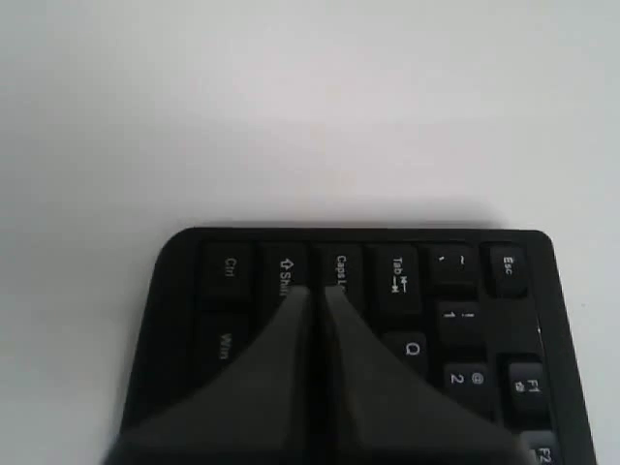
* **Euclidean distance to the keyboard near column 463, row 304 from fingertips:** 2.4 in
